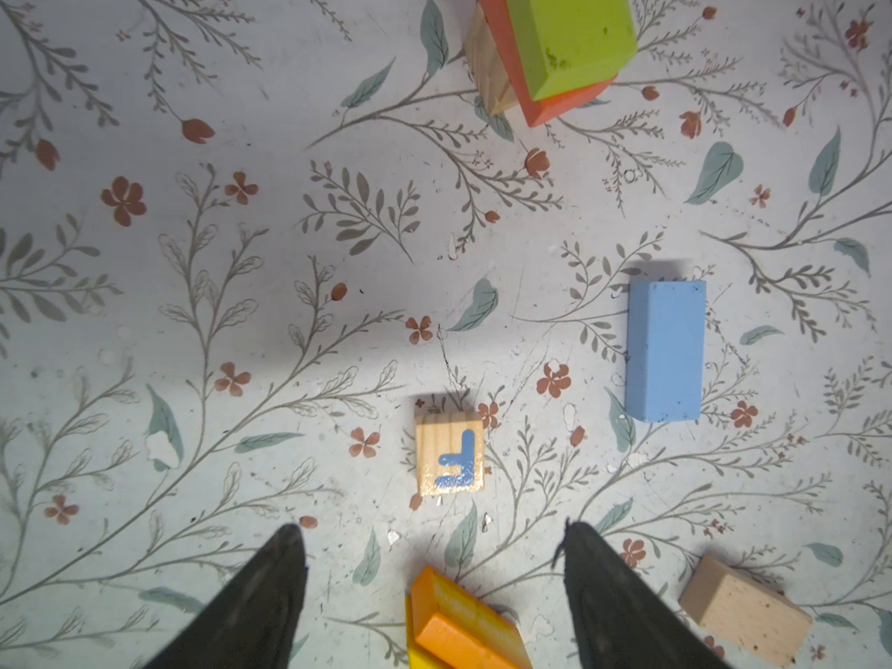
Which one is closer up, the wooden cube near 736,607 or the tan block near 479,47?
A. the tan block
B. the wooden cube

A.

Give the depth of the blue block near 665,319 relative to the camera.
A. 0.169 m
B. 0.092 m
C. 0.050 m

A.

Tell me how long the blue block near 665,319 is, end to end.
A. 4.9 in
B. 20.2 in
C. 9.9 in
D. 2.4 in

D.

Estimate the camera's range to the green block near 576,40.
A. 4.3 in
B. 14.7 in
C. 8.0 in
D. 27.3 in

A.

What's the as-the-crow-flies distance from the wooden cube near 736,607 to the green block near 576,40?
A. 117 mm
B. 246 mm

B.

